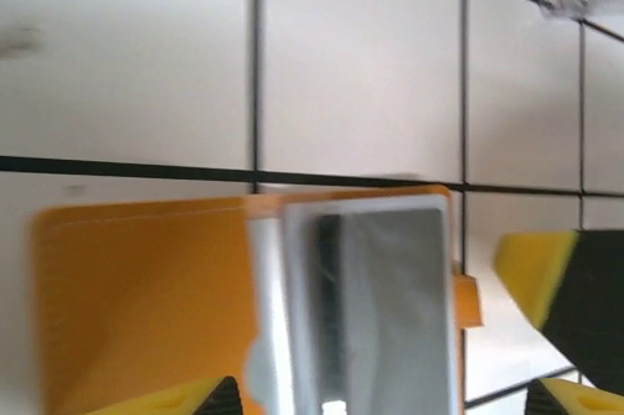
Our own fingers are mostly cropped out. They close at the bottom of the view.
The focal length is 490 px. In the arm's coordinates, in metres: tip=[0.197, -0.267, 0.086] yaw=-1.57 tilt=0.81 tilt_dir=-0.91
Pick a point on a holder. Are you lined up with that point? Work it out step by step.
Holder: at (144, 307)
Going straight down, the gripper lands at: (239, 337)
Error right in the image: about -0.026 m
Error up in the image: about 0.011 m
Image right, in the arm's axes = (cos(yaw), sin(yaw)) = (cos(-1.57), sin(-1.57)) = (0.001, -1.000)
Image up, in the arm's axes = (-sin(yaw), cos(yaw)) = (1.000, 0.001)
Move = error right * image right + error up * image up = -0.026 * (0.001, -1.000) + 0.011 * (1.000, 0.001) = (0.011, 0.026) m
Target = tip + move = (0.197, -0.267) + (0.011, 0.026) = (0.208, -0.241) m
Length of the move = sqrt(0.011^2 + 0.026^2) = 0.028 m
Lined up (within 0.02 m)? 0.028 >= 0.02, so no
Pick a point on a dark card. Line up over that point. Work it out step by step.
Dark card: at (385, 323)
Going straight down, the gripper lands at: (239, 337)
Error right in the image: about 0.056 m
Error up in the image: about -0.004 m
Image right, in the arm's axes = (cos(yaw), sin(yaw)) = (cos(-1.57), sin(-1.57)) = (0.001, -1.000)
Image up, in the arm's axes = (-sin(yaw), cos(yaw)) = (1.000, 0.001)
Move = error right * image right + error up * image up = 0.056 * (0.001, -1.000) + (-0.004) * (1.000, 0.001) = (-0.004, -0.056) m
Target = tip + move = (0.197, -0.267) + (-0.004, -0.056) = (0.193, -0.323) m
Length of the move = sqrt((-0.004)^2 + (-0.056)^2) = 0.056 m
Lined up before the move (within 0.02 m)? 0.056 >= 0.02, so no
